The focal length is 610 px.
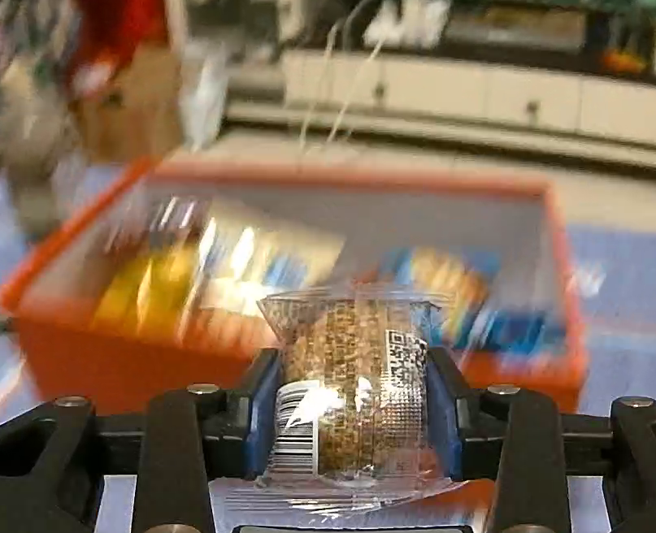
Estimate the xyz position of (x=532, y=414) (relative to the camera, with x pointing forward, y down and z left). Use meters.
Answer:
(0.088, 0.023, -0.031)

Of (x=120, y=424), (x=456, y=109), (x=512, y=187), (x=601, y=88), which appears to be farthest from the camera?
(x=456, y=109)

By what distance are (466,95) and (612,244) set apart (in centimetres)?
108.2

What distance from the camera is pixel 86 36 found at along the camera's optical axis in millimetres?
1615

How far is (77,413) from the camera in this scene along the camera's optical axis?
0.290 ft

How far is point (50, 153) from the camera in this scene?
491mm

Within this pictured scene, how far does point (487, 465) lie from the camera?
0.09 metres

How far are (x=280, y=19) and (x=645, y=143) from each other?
1.07m

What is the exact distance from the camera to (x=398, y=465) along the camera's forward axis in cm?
11.8

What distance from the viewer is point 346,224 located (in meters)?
0.40

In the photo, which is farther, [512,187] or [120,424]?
[512,187]

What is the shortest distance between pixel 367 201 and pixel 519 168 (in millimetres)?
1219

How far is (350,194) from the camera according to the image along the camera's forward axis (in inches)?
15.19

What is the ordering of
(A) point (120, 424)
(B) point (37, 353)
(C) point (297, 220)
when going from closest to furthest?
(A) point (120, 424)
(B) point (37, 353)
(C) point (297, 220)

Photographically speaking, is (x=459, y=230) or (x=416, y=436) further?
(x=459, y=230)

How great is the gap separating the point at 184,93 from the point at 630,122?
121.7 centimetres

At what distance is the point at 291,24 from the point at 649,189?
1.09 metres

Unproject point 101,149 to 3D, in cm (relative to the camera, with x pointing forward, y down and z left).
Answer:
(159.4, -31.9, 63.7)

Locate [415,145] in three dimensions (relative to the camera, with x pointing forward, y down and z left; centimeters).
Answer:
(160.3, -32.5, -23.6)

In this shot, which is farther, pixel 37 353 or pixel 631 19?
pixel 631 19

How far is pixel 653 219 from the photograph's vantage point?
1.27m

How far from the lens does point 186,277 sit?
0.29 m

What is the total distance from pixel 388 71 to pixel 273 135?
411 mm
